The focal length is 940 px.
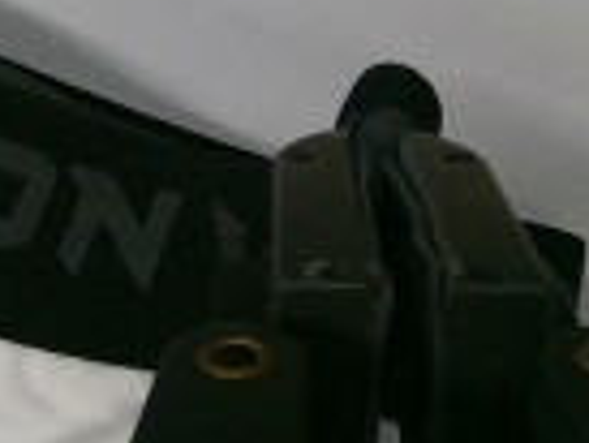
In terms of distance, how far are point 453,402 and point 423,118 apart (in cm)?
6.4

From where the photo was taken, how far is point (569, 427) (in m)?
0.07

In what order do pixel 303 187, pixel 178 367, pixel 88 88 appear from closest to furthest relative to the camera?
1. pixel 178 367
2. pixel 303 187
3. pixel 88 88

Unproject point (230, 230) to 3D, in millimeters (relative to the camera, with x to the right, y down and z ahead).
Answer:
(-11, 1, 158)

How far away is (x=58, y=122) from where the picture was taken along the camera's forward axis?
0.15 metres

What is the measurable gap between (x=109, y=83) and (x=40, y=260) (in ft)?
0.14

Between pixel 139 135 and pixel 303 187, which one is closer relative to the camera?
pixel 303 187

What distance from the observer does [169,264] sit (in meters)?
0.15

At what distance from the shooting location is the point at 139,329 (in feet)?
0.50

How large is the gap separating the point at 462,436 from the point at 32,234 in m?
0.09

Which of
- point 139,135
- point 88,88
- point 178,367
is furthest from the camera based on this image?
point 88,88

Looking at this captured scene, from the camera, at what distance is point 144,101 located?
17.7 centimetres

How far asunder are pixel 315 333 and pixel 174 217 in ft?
0.27

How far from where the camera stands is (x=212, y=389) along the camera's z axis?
69 mm

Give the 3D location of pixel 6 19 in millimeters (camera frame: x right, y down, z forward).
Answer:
(-59, -41, 186)

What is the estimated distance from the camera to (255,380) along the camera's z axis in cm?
7.1

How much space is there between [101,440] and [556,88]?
0.327 ft

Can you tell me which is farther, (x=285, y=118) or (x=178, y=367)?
(x=285, y=118)

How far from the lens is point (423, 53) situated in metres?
0.17

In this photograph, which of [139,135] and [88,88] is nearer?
[139,135]

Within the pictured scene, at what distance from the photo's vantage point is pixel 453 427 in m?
0.08

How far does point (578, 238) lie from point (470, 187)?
65 millimetres

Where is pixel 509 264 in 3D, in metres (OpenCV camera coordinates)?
(0.018, 0.003, 0.079)
